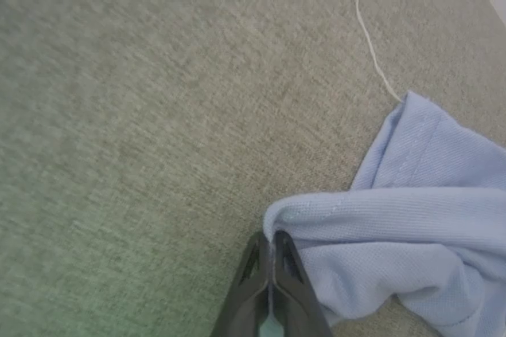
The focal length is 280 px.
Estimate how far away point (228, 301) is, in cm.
7.2
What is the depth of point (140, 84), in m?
0.084
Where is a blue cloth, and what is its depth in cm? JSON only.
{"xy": [462, 221], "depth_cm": 11.2}
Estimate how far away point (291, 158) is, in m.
0.106
